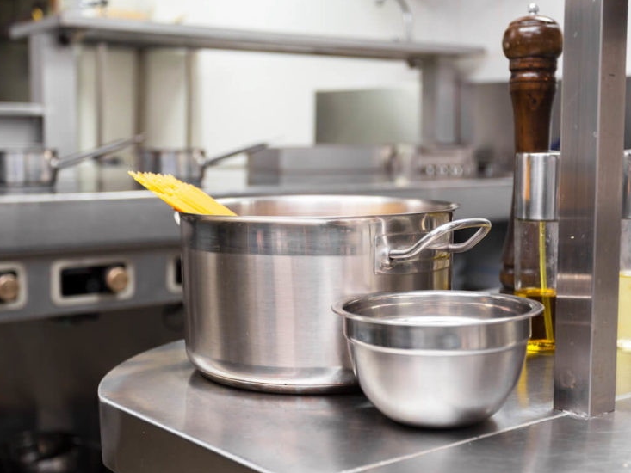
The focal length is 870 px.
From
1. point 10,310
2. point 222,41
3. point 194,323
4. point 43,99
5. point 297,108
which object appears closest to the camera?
point 194,323

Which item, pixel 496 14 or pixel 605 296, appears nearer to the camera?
pixel 605 296

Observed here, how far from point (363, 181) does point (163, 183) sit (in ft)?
6.70

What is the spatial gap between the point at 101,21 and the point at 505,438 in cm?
246

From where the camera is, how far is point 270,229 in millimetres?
682

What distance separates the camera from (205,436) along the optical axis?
62 centimetres

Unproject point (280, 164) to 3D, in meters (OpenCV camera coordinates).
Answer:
(-0.13, -0.26, 3.12)

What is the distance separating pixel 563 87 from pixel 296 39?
2.87 m

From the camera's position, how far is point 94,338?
8.31 feet

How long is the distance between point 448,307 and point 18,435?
180 cm

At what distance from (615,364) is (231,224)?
0.33 meters

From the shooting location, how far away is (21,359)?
239cm

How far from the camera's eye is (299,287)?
26.9 inches

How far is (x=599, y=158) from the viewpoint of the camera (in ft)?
2.11

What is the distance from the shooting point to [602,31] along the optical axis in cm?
64

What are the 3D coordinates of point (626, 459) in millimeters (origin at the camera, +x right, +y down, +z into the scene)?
(208, 149, 578)

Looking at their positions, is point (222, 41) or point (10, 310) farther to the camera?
point (222, 41)

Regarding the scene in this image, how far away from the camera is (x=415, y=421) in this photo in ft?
2.04

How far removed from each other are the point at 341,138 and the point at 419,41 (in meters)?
0.74

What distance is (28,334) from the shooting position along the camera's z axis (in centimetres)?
240

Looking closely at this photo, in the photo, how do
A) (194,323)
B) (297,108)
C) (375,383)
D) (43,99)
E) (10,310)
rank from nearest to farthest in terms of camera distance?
(375,383)
(194,323)
(10,310)
(43,99)
(297,108)

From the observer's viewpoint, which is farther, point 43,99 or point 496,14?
point 496,14

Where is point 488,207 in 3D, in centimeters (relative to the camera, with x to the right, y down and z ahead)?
(54, -9, 268)
